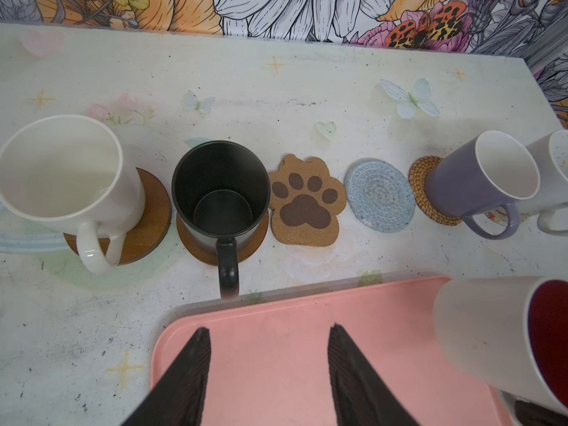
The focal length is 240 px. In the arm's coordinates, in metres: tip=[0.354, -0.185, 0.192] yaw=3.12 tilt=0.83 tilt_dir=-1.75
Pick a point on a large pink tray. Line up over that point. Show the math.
Large pink tray: pixel (270, 387)
Going straight down, the gripper lands at: (245, 314)
Gap right in the image ≈ 0.029 m
Gap up in the image ≈ -0.065 m
Image right, in the arm's axes = (cos(yaw), sin(yaw)) = (cos(3.12), sin(3.12)) = (-1.000, 0.022)
Image up, in the arm's axes = (-sin(yaw), cos(yaw)) = (-0.022, -1.000)
Move = gap right × image right + gap up × image up = 0.029 × (-1.000, 0.022) + (-0.065) × (-0.022, -1.000) = (-0.028, 0.066) m
Goal = tip + move = (0.354, -0.185) + (-0.028, 0.066) = (0.326, -0.119) m
Distance to move = √((-0.028)² + 0.066²) = 0.072 m
Lined up to begin with (within 0.02 m)? 0.072 ≥ 0.02, so no
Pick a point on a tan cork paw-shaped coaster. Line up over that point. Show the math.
Tan cork paw-shaped coaster: pixel (305, 205)
Going straight down, the gripper lands at: (245, 314)
Gap right in the image ≈ 0.075 m
Gap up in the image ≈ 0.124 m
Image right, in the arm's axes = (cos(yaw), sin(yaw)) = (cos(3.12), sin(3.12)) = (-1.000, 0.022)
Image up, in the arm's axes = (-sin(yaw), cos(yaw)) = (-0.022, -1.000)
Move = gap right × image right + gap up × image up = 0.075 × (-1.000, 0.022) + 0.124 × (-0.022, -1.000) = (-0.078, -0.122) m
Goal = tip + move = (0.354, -0.185) + (-0.078, -0.122) = (0.276, -0.307) m
Distance to move = √((-0.078)² + (-0.122)²) = 0.145 m
Lined up to begin with (within 0.02 m)? 0.145 ≥ 0.02, so no
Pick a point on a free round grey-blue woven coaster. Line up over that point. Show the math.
Free round grey-blue woven coaster: pixel (378, 195)
Going straight down, the gripper lands at: (245, 314)
Gap right in the image ≈ 0.185 m
Gap up in the image ≈ 0.144 m
Image right, in the arm's axes = (cos(yaw), sin(yaw)) = (cos(3.12), sin(3.12)) = (-1.000, 0.022)
Image up, in the arm's axes = (-sin(yaw), cos(yaw)) = (-0.022, -1.000)
Move = gap right × image right + gap up × image up = 0.185 × (-1.000, 0.022) + 0.144 × (-0.022, -1.000) = (-0.188, -0.140) m
Goal = tip + move = (0.354, -0.185) + (-0.188, -0.140) = (0.166, -0.325) m
Distance to move = √((-0.188)² + (-0.140)²) = 0.234 m
Lined up to begin with (within 0.02 m)? 0.234 ≥ 0.02, so no
